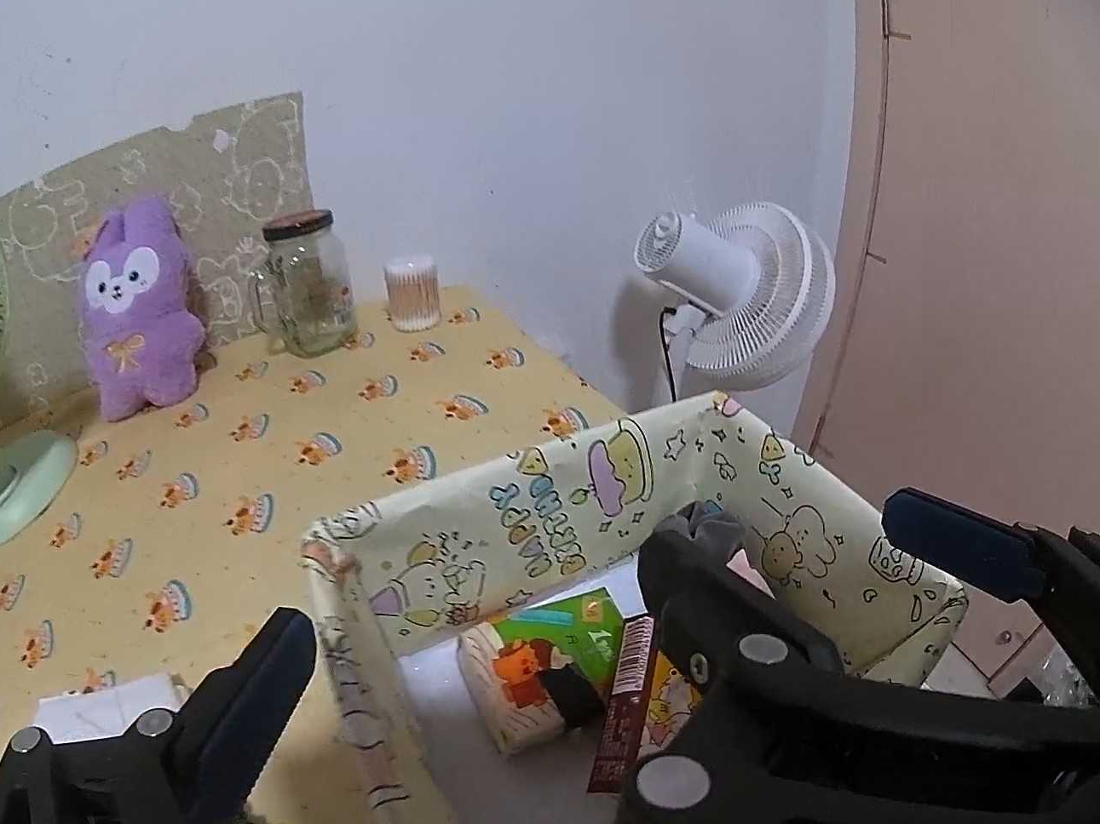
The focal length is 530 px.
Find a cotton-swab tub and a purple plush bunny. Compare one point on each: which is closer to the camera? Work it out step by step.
Cotton-swab tub: pixel (413, 295), depth ≈ 51.5 cm
Purple plush bunny: pixel (135, 306), depth ≈ 38.8 cm
Comparison: 38.8 < 51.5
Answer: purple plush bunny
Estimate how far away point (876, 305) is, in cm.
89.9
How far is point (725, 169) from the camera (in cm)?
74.6
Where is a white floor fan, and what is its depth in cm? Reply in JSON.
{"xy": [744, 298], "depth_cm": 63.9}
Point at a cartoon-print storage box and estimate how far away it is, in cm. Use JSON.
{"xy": [480, 528], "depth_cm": 19.8}
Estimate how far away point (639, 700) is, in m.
0.164
